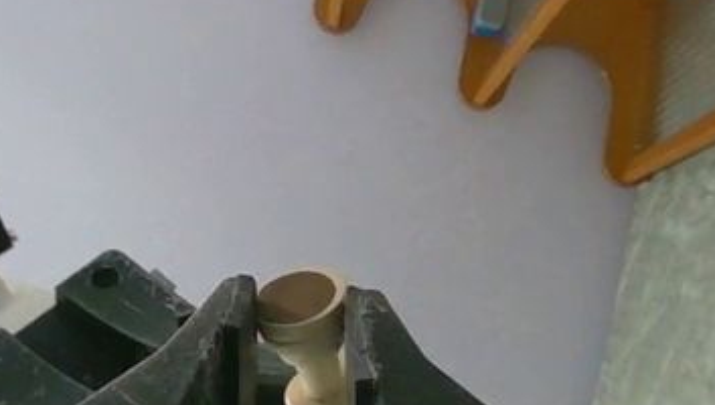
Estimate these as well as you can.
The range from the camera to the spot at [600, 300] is 79 centimeters.
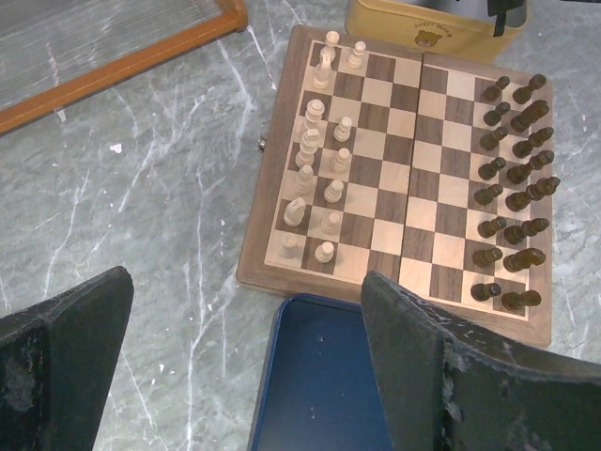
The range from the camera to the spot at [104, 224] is 38 centimeters.
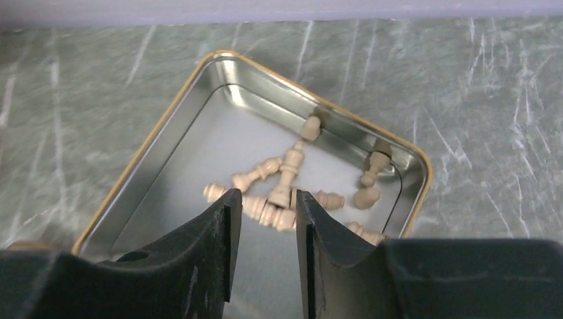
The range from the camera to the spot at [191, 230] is 10 centimeters.
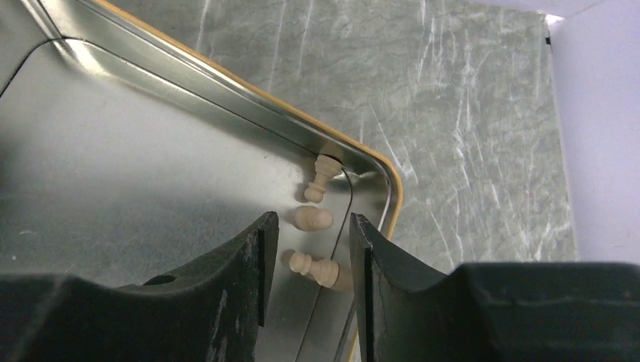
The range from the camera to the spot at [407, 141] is 25 centimeters.
